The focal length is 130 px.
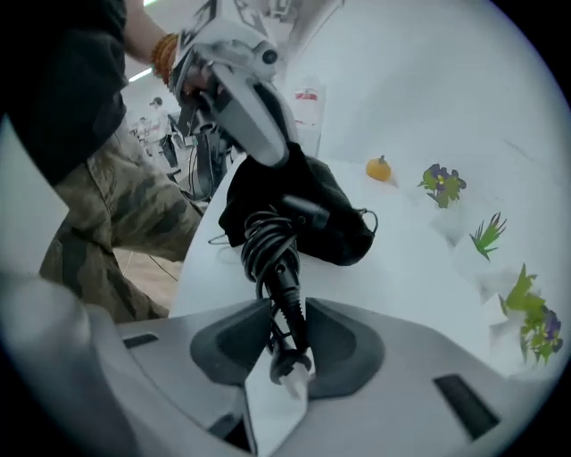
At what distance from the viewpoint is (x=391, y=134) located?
0.41 metres

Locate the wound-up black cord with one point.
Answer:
[263, 238]

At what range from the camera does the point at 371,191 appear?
36.9 centimetres

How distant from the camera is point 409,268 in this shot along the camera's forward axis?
18.0 cm

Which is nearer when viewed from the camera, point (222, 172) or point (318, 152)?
point (222, 172)

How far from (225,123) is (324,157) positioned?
49.23 inches

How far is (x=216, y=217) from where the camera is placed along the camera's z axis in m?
0.23

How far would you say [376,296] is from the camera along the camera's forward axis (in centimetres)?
14.8

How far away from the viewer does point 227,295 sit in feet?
0.46

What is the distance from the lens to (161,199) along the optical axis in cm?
18.7

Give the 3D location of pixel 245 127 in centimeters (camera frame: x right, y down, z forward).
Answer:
(-2.8, -7.4, 8.0)

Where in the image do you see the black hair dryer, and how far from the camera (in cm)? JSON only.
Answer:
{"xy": [284, 267], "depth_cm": 11.0}

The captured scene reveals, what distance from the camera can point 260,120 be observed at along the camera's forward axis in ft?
0.26

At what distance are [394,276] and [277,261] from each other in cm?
19.2

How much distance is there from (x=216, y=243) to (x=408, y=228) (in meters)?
0.40

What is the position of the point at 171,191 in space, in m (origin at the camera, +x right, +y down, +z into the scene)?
(-0.219, -0.077, 0.210)

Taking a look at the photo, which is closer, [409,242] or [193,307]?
[193,307]

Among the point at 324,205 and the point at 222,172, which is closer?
the point at 324,205

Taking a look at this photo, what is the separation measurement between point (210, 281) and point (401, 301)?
25.7 cm
